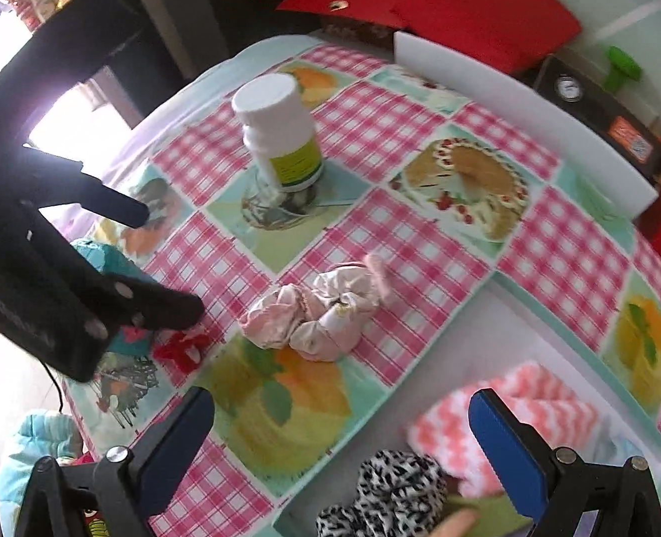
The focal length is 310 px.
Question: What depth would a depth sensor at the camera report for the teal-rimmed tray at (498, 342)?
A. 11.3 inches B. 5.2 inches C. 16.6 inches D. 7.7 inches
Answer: D

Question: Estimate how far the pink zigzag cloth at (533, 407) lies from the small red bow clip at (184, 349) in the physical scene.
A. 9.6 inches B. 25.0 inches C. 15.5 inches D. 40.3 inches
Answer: A

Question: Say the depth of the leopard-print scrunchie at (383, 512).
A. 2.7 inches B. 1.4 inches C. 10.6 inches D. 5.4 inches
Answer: D

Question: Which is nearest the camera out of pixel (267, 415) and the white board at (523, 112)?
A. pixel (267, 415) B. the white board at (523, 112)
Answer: A

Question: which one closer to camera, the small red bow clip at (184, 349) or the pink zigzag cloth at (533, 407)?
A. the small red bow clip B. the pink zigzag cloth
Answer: B

